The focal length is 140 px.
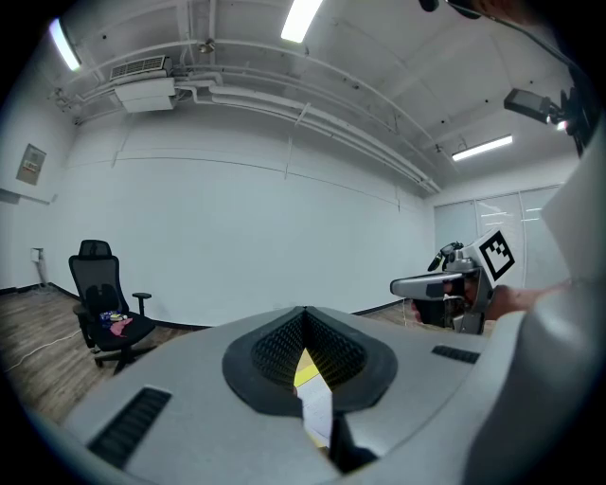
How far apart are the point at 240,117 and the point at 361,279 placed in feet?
10.333

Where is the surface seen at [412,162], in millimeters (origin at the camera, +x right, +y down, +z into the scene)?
(2635, -1875, 2698)

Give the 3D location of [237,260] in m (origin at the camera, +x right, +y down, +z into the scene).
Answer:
(-0.767, 0.233, 1.574)

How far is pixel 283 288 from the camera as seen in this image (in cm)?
176.5

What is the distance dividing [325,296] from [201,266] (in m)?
1.665

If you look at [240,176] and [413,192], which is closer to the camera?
[240,176]

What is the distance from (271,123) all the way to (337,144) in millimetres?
1171

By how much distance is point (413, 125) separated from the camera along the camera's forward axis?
196.8 centimetres

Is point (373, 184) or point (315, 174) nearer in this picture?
point (315, 174)

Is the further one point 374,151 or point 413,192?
point 413,192

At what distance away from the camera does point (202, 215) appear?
56.74 inches

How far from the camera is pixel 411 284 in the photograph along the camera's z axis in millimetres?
161

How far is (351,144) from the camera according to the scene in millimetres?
1872

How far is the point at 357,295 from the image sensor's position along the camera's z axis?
86.73 inches

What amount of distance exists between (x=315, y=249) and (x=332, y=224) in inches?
17.92

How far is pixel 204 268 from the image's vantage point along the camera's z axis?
4.702 ft

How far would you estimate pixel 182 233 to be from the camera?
1.349 m

